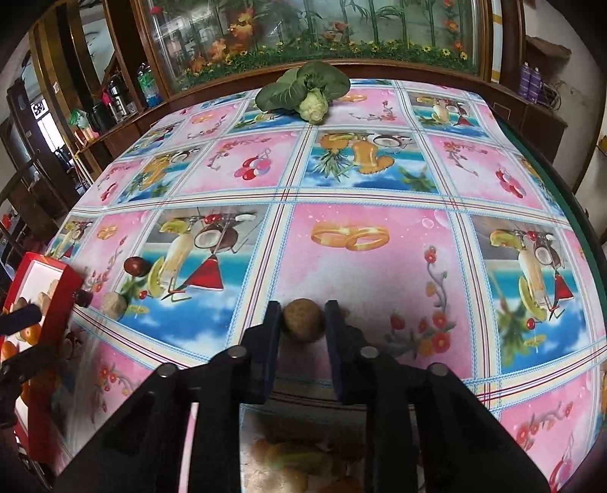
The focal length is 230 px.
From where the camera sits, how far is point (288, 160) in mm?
222

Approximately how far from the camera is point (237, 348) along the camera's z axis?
7.8cm

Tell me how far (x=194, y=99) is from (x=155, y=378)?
4.452ft

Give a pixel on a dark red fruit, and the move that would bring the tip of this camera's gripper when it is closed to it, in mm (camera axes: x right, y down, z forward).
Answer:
(137, 266), offset (-131, -23, 24)

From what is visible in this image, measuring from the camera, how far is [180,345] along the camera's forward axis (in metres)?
0.120

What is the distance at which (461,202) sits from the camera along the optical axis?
0.157m

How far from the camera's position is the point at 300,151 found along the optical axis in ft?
0.753

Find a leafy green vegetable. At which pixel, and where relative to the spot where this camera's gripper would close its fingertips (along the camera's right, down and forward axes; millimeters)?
(304, 95), offset (3, -233, 121)

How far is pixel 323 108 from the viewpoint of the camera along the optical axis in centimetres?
25.4

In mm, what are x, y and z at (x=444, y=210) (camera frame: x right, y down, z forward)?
(110, -30, 153)

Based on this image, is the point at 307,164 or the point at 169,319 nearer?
the point at 169,319

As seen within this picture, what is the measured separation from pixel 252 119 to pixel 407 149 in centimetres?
24.2

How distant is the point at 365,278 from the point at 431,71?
1.123 m

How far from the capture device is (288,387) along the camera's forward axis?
101 mm

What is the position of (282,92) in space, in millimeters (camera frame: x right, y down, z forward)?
(-25, -217, 269)

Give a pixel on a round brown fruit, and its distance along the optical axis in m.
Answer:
(304,319), 0.107 m

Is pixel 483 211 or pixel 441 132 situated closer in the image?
pixel 483 211

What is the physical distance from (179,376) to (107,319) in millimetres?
140

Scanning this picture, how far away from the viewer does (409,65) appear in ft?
2.309
